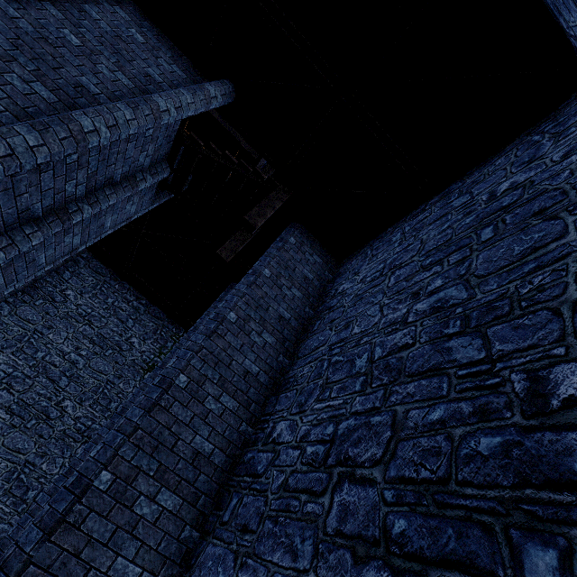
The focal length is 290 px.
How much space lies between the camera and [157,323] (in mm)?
14867

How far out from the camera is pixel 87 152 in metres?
4.26

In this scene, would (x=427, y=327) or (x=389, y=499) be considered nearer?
(x=389, y=499)

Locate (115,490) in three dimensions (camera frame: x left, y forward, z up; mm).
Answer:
(2175, 3635, -2550)

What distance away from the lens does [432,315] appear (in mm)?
3486

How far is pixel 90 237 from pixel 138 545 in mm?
5647

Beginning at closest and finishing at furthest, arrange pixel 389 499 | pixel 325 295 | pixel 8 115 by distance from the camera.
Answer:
1. pixel 389 499
2. pixel 8 115
3. pixel 325 295

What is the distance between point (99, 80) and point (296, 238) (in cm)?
500

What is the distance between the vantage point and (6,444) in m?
10.2

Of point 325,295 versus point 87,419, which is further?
point 87,419

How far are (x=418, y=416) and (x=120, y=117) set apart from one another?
5637 millimetres

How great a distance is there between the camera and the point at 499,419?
2.07 m

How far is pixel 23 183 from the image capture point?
3.74 meters

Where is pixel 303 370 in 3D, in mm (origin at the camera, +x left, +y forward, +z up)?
(-265, 5137, -1469)

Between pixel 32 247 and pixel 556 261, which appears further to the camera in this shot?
pixel 32 247

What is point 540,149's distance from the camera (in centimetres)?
430

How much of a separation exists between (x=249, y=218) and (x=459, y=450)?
5.32 meters

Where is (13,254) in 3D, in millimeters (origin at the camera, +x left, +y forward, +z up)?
(4118, 4328, 507)

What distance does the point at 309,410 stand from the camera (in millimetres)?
4062

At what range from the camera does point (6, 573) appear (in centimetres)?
295

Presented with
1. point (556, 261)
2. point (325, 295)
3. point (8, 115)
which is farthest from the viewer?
point (325, 295)

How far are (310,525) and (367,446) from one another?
87 cm

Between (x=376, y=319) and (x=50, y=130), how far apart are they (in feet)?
16.7
